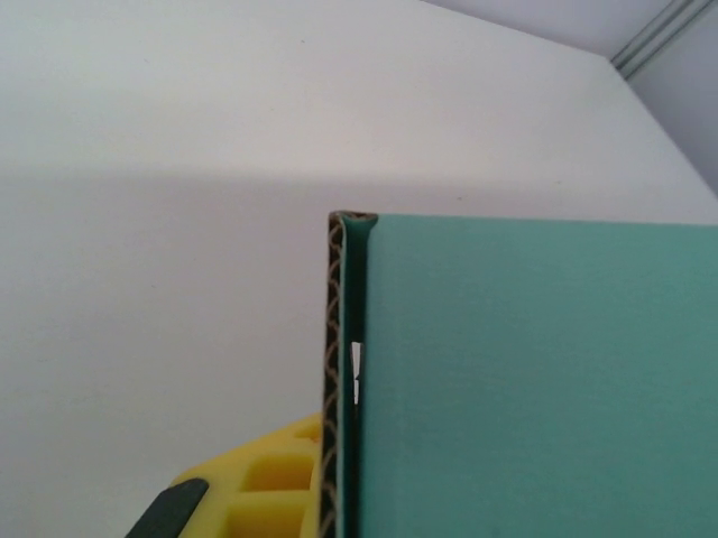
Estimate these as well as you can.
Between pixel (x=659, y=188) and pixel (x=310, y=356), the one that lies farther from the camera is pixel (x=659, y=188).
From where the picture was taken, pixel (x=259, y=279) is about 20.0 cm away.
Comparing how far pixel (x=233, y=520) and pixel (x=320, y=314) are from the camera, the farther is pixel (x=320, y=314).
